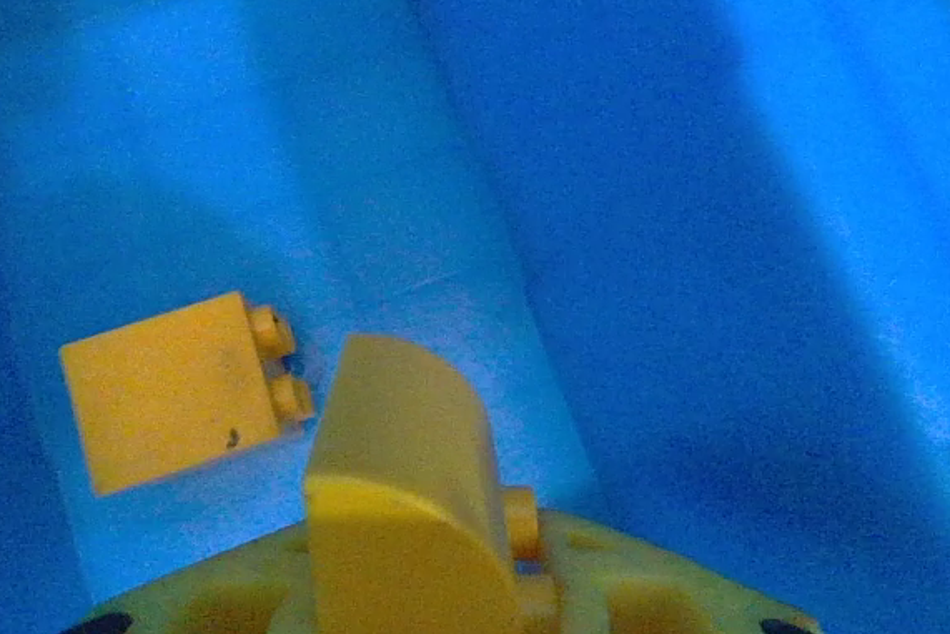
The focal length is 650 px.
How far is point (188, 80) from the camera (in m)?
0.17
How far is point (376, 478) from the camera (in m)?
0.05
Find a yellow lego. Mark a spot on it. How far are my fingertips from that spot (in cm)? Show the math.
Where the fingertips would meet: at (439, 548), depth ≈ 9.3 cm
Yellow lego: at (177, 390), depth ≈ 13.0 cm
Ahead = object depth − fingertip depth = 13.0 − 9.3 = 3.7 cm
Right of the fingertips ≈ -5.2 cm
Down from the fingertips ≈ -1.8 cm
Distance = √(ahead² + right² + down²) = √(3.7² + (-5.2)² + (-1.8)²) = 6.6 cm
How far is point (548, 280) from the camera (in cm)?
14.8
